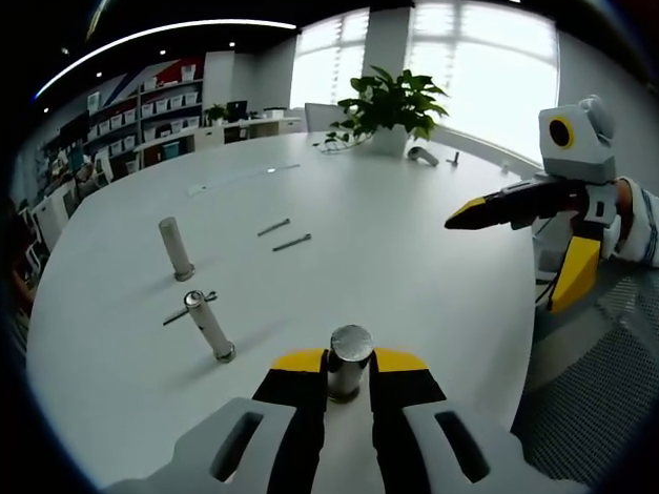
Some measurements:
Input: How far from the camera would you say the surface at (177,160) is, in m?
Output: 0.69
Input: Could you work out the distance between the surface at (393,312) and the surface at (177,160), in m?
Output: 0.94
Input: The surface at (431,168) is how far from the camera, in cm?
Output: 69
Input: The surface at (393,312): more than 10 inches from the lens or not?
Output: No
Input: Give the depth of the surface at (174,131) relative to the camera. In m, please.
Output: 3.45
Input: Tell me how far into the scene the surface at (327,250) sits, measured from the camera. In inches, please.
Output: 10
